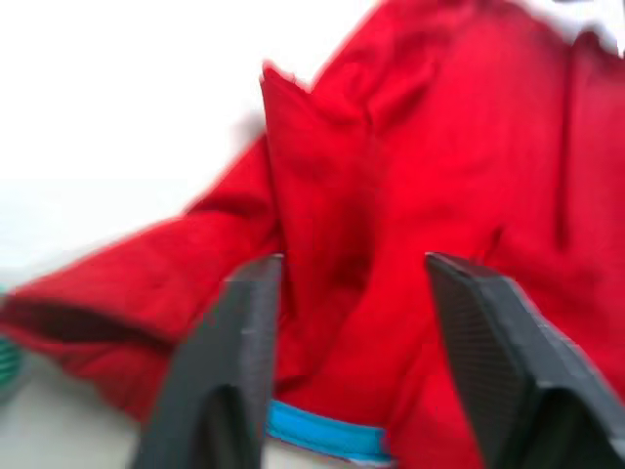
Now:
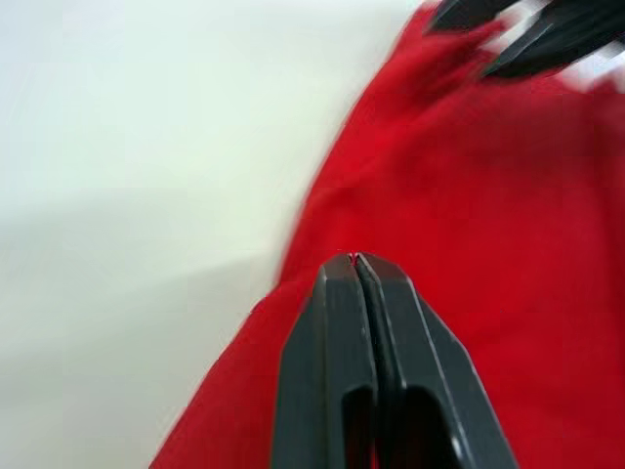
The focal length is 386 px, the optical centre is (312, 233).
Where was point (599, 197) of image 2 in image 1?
[556, 124]
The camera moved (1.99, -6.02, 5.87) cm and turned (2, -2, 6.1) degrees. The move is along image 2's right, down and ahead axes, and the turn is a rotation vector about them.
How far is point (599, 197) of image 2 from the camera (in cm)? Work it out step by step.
Same point in image 1: (556, 124)
Lens distortion: small
Without the rotation = (556, 124) rotated by (-2, 2, -6.1) degrees = (560, 110)
Disparity in y = 110 - 197 = -87 px
Pixels from centre = 110 - 233 = -123 px
Depth = (focal length × move down - pixels from centre × move ahead) / disparity = (386 × (-6.02) - (-123) × 5.87) / (-87) = (-2323.72 - (-722.01)) / (-87) = -1601.71 / (-87) = 18.4 cm
